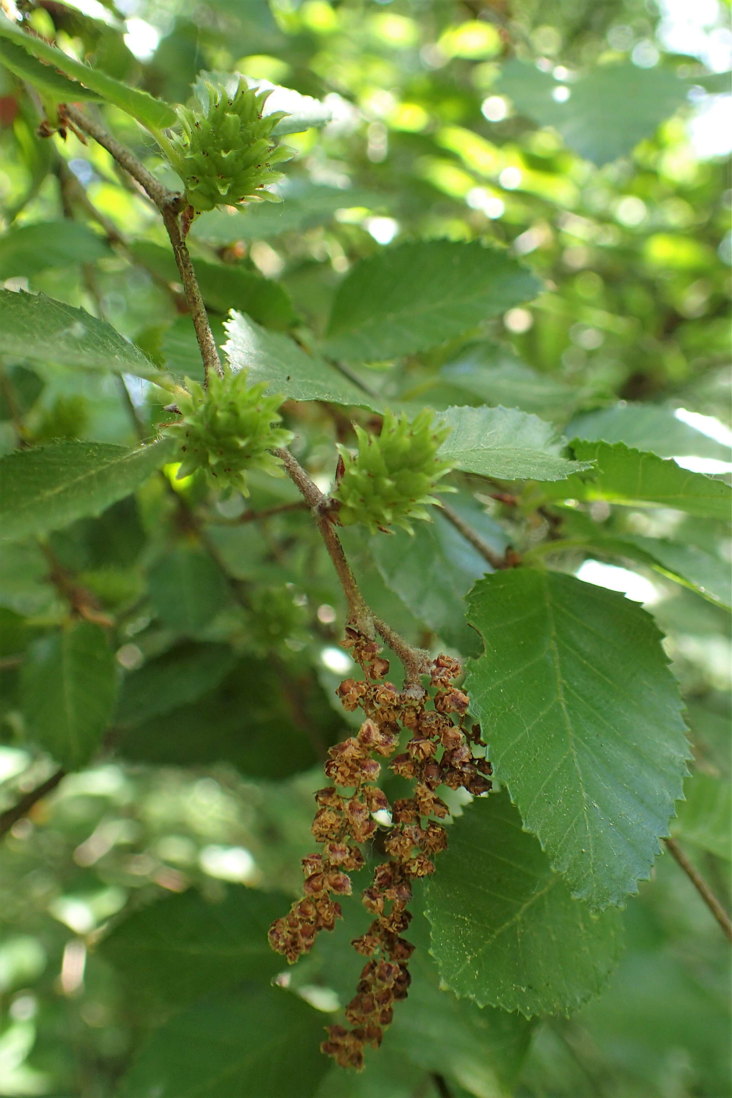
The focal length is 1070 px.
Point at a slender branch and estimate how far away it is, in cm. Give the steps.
Location: (210, 361)
Edge pixels: (74, 106), (412, 682)
Size in pixels = √((412 − 74)² + (682 − 106)²) = 668 px
Real size ≈ 8.5 cm
Depth = focal length × real size / size in pixels = 1070 × 8.5 / 668 = 13.6 cm
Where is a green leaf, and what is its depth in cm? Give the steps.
Location: (577, 722)
Edge pixels: (531, 571), (623, 900)
Size in pixels = √((623 − 531)² + (900 − 571)²) = 342 px
Real size ≈ 4.7 cm
Depth = focal length × real size / size in pixels = 1070 × 4.7 / 342 = 14.7 cm
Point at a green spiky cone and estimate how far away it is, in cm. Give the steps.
Location: (226, 147)
Edge pixels: (223, 204), (239, 77)
Size in pixels = √((239 − 223)² + (204 − 77)²) = 128 px
Real size ≈ 1.6 cm
Depth = focal length × real size / size in pixels = 1070 × 1.6 / 128 = 13.4 cm
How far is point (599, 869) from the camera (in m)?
0.135
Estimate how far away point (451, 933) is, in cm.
14.3
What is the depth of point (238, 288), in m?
0.192
